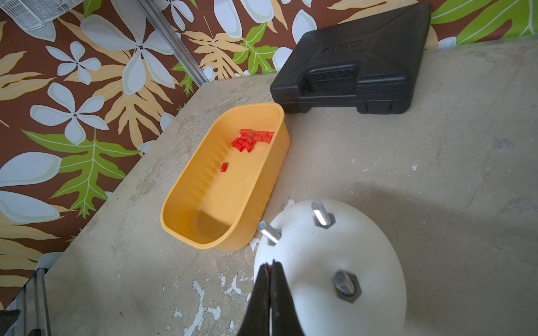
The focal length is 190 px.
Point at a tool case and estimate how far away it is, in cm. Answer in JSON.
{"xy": [354, 62], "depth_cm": 29.5}
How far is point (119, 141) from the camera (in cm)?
60.4
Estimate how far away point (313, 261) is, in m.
0.12
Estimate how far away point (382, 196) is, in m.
0.23
